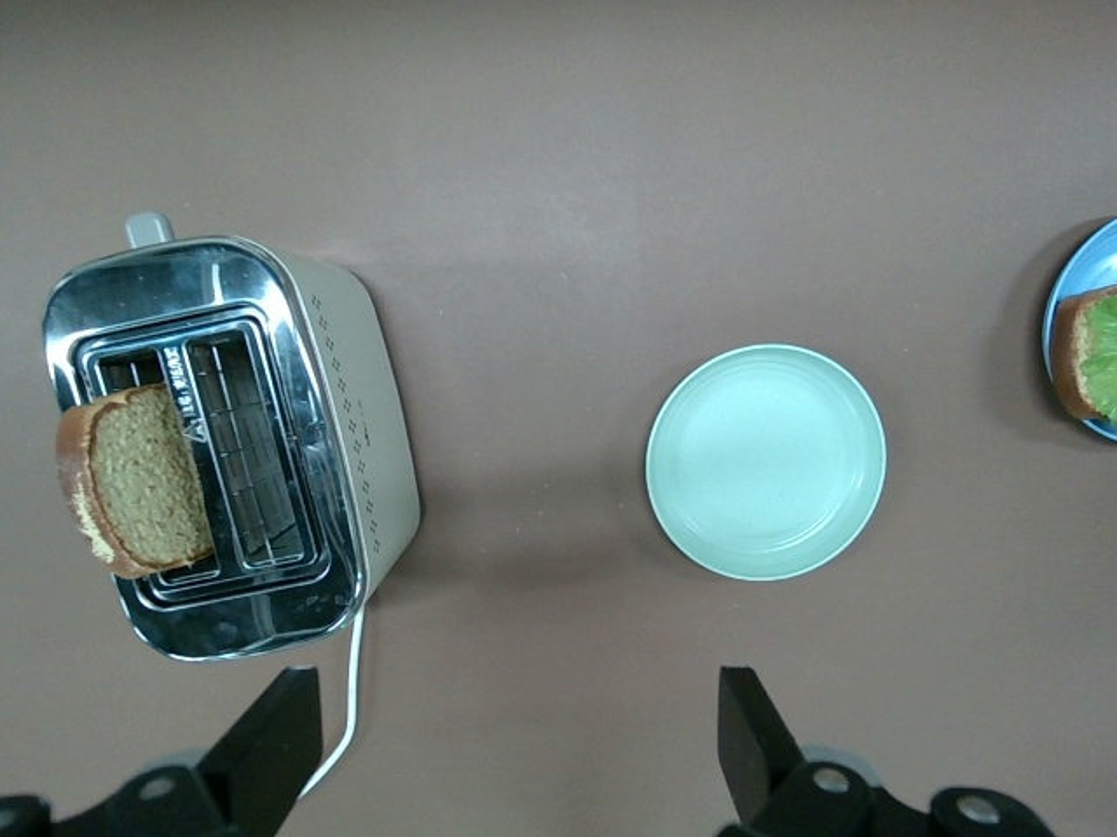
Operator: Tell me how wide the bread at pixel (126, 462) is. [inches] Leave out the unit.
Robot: 3
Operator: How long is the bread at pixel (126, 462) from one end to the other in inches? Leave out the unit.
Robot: 4
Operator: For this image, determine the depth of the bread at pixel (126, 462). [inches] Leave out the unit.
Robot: 15
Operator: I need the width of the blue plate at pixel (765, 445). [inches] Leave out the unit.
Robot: 8
